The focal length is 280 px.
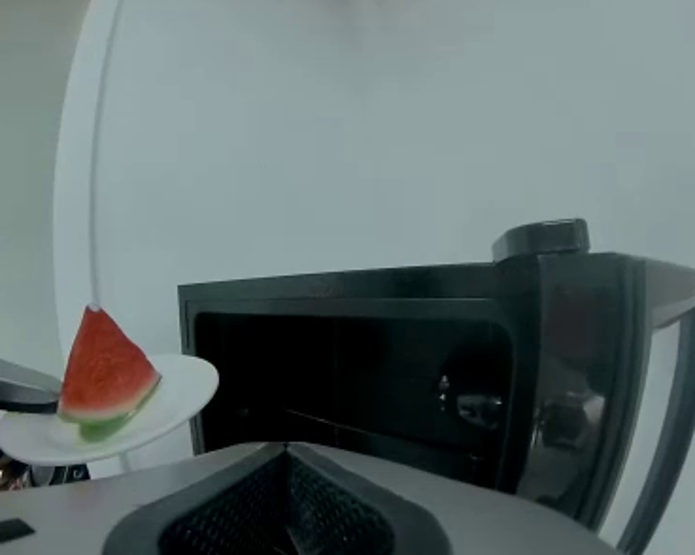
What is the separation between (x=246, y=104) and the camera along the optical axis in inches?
30.40

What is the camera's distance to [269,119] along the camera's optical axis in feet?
2.662

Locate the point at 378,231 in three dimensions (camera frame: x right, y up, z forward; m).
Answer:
(0.112, 0.164, 1.028)

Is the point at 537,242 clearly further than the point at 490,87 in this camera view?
No

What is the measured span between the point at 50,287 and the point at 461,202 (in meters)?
1.263

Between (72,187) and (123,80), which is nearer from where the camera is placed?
(72,187)

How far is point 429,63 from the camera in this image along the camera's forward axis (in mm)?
848

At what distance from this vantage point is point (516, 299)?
0.140 m

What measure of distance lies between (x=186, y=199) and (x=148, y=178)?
4.47 inches

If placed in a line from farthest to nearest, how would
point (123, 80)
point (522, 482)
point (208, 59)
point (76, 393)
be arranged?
point (208, 59), point (123, 80), point (522, 482), point (76, 393)

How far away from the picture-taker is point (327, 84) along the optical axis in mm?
951

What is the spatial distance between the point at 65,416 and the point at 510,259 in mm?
247

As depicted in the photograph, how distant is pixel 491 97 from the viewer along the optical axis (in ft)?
2.384

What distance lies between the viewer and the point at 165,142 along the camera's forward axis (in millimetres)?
631

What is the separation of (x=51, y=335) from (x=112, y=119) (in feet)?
2.186

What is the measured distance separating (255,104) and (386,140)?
460mm

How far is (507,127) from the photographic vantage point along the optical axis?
712 mm

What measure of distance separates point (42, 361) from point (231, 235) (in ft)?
2.397

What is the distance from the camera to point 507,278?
146mm

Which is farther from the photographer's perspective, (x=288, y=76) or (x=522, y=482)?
(x=288, y=76)

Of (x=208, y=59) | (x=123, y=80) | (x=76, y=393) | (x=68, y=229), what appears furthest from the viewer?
(x=208, y=59)

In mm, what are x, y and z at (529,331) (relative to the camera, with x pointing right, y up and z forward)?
(90, -24, 132)

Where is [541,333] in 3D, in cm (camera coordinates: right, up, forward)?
(9.1, -2.4, 12.5)
